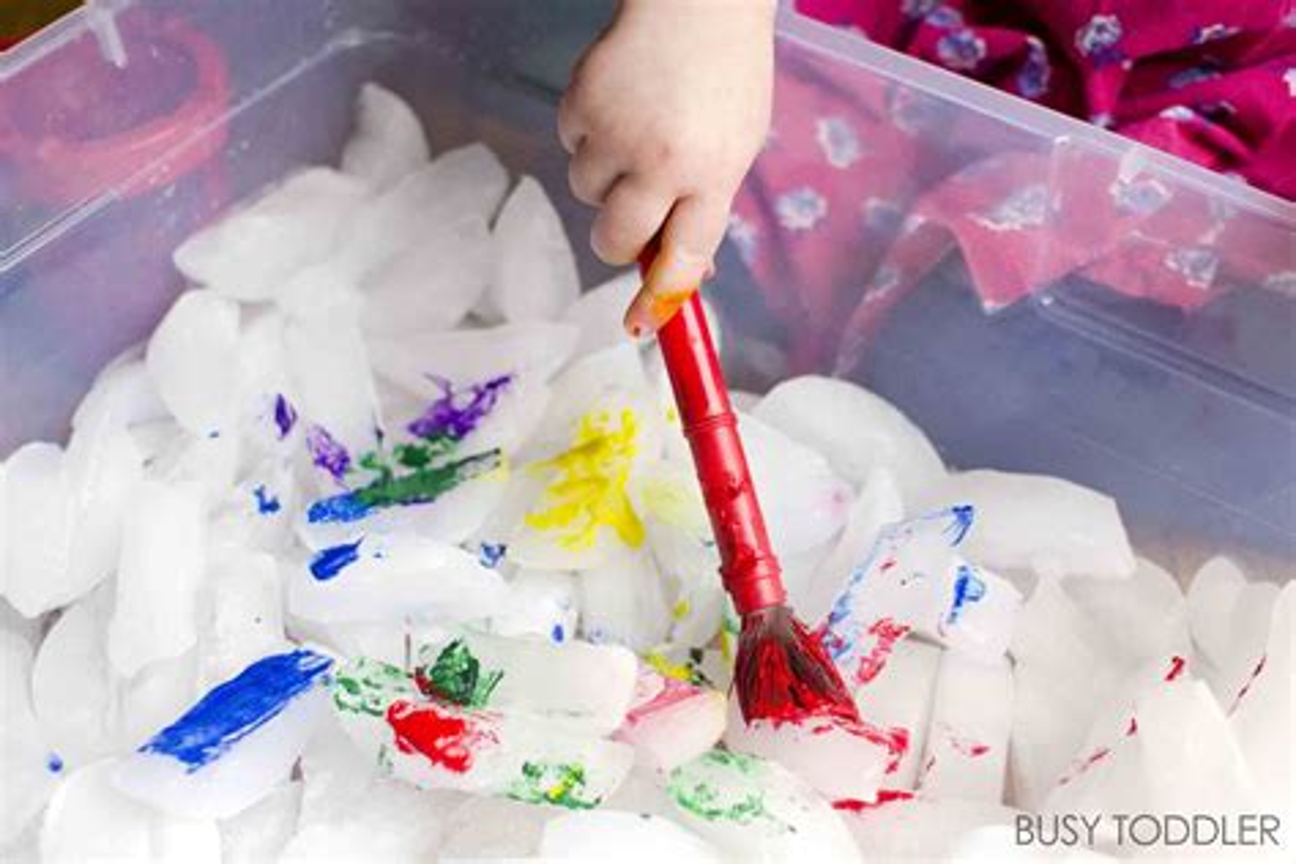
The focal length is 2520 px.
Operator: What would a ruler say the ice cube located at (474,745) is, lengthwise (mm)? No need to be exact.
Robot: It comes to about 74 mm.
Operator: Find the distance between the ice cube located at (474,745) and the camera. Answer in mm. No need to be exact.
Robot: 631 mm, roughly.
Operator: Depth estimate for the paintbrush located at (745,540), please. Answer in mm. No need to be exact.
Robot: 654 mm or so.
